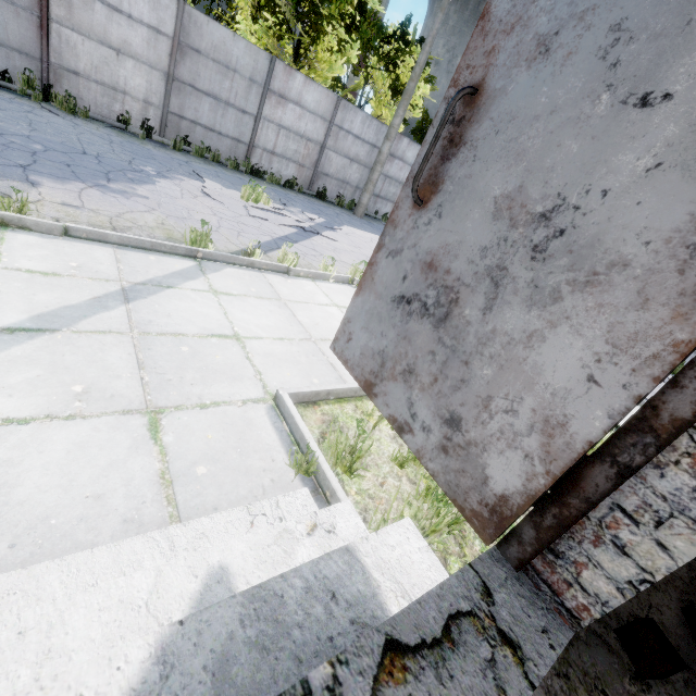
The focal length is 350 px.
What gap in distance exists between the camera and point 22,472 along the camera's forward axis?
75.8 inches

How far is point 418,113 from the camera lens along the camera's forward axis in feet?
73.7

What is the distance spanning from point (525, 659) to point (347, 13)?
57.4 ft

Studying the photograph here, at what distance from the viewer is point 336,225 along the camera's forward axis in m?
11.6

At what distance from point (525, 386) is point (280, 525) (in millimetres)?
1241

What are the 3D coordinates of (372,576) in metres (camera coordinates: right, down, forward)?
(0.09, 0.84, 1.28)

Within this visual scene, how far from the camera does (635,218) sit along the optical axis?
92 cm

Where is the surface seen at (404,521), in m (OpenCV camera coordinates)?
(0.25, 0.77, 1.55)

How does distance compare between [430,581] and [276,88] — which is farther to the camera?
[276,88]

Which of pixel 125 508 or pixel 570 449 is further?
pixel 125 508

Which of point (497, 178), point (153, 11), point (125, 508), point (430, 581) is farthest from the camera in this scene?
point (153, 11)

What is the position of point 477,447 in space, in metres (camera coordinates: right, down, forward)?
(0.47, 0.36, 1.25)

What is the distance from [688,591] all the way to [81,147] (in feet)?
34.9

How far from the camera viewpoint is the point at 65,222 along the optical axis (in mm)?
4441

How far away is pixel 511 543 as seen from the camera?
120 centimetres

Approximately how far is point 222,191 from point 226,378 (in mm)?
7531

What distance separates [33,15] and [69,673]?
14168 mm

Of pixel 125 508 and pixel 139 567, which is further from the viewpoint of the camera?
pixel 125 508

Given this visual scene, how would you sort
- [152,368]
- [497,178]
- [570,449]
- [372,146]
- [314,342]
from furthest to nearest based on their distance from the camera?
[372,146] → [314,342] → [152,368] → [497,178] → [570,449]

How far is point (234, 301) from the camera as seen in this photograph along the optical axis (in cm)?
449

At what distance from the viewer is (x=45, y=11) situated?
881 cm

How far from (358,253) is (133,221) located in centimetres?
553

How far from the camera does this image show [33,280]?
3.28 metres
